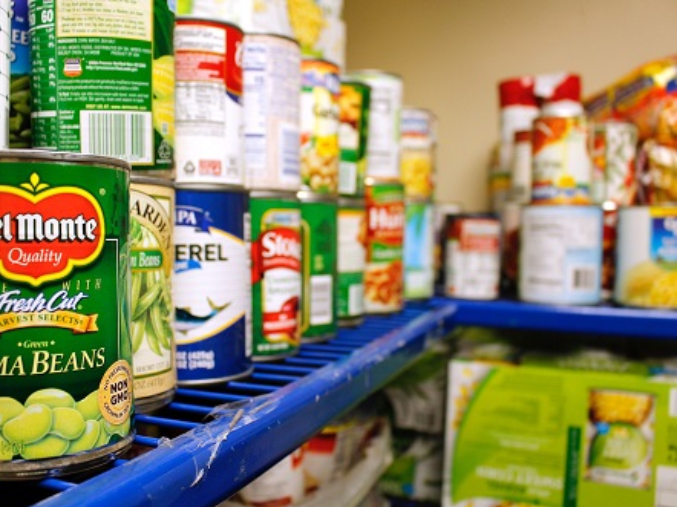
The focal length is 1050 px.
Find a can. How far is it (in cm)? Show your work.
Pixel: (34, 313)
Edge pixels: (31, 150), (34, 475)
Size in pixels = √((34 - 31)² + (475 - 150)²) = 325 px
True size ≈ 12.3 cm
Distance = focal length × true size / size in pixels = 1050 × 12.3 / 325 = 39.7 cm
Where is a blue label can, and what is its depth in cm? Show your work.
Pixel: (212, 285)
Edge pixels: (210, 186), (212, 383)
Size in pixels = √((212 - 210)² + (383 - 186)²) = 197 px
True size ≈ 10.0 cm
Distance = focal length × true size / size in pixels = 1050 × 10.0 / 197 = 53.3 cm
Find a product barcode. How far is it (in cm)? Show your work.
Pixel: (117, 135)
Edge pixels: (80, 127), (152, 141)
Size in pixels = √((152 - 80)² + (141 - 127)²) = 73 px
True size ≈ 3.3 cm
Distance = focal length × true size / size in pixels = 1050 × 3.3 / 73 = 47.5 cm
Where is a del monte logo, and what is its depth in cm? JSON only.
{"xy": [32, 230], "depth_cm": 39.4}
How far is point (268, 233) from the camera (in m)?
0.604
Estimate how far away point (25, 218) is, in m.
0.392
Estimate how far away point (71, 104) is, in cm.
46.4
